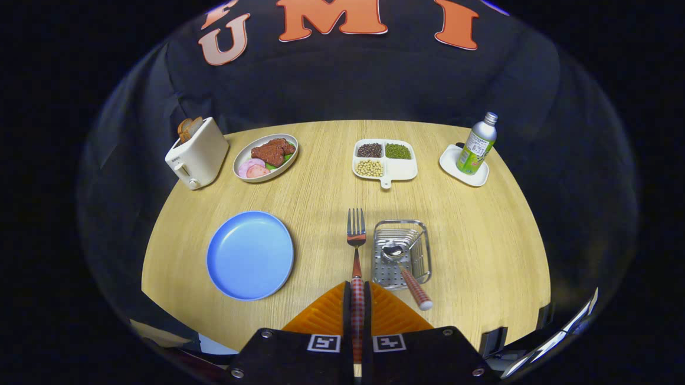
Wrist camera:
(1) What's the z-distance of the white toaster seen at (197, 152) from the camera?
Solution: 41.2 centimetres
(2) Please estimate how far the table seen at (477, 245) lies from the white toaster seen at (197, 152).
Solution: 71.7 centimetres
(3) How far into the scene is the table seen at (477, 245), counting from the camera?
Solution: 29.8 centimetres
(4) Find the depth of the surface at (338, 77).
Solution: 56.1 centimetres
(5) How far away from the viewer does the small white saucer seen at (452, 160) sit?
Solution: 44.0 centimetres
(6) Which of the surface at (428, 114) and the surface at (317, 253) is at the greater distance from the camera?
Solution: The surface at (428, 114)
